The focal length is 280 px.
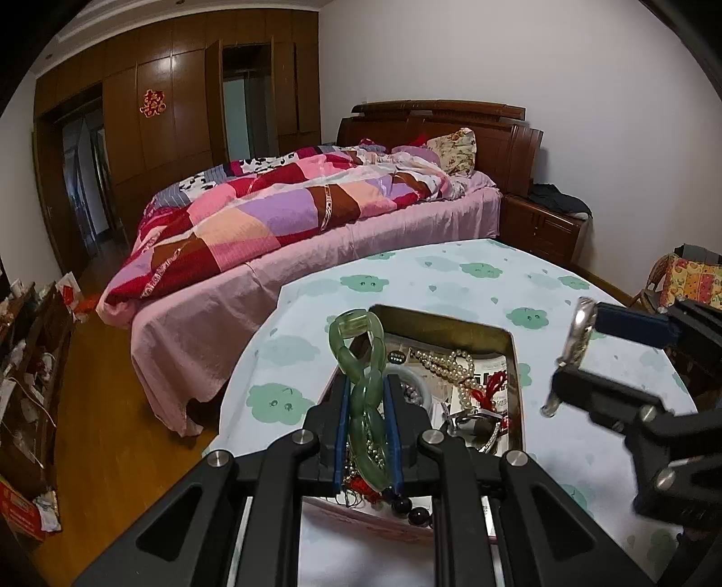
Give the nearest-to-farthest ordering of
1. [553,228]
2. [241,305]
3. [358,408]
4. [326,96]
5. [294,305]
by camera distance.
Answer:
[358,408] → [294,305] → [241,305] → [553,228] → [326,96]

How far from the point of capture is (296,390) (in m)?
0.241

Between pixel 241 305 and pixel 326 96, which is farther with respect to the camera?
pixel 326 96

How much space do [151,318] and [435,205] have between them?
1.214 m

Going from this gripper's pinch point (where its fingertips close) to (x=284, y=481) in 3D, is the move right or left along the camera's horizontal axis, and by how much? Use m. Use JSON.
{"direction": "left", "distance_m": 0.020}

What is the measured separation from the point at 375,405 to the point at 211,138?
3335 millimetres

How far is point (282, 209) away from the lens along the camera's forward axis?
2.735 ft

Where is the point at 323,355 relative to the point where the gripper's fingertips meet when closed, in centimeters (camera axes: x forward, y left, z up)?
(14.8, 4.1, -1.0)

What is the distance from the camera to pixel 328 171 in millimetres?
1173

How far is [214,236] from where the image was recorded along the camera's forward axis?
28.39 inches

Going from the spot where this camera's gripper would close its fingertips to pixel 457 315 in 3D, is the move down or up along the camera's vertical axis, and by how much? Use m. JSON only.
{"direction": "up", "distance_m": 0.030}

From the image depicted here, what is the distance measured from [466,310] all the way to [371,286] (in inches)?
5.22

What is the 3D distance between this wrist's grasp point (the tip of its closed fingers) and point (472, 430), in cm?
12.9

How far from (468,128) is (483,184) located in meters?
0.423

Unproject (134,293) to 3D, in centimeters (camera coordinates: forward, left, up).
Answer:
(57.9, 64.1, 5.0)

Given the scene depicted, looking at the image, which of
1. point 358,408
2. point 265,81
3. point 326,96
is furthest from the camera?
point 326,96

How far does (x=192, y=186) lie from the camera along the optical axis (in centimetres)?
140.4

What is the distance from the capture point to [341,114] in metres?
2.669

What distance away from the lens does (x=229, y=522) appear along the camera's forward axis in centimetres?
5.0

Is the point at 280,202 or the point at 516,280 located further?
the point at 280,202

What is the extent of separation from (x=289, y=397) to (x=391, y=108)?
259.5cm

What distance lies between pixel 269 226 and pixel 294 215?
0.097m

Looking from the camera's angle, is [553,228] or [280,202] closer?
[280,202]

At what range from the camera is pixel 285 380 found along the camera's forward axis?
251mm

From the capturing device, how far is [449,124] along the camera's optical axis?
63.59 inches

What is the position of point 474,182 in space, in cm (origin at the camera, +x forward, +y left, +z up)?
(146.3, -66.6, 78.3)

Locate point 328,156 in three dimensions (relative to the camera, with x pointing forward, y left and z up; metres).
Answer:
(1.277, 0.186, 0.807)
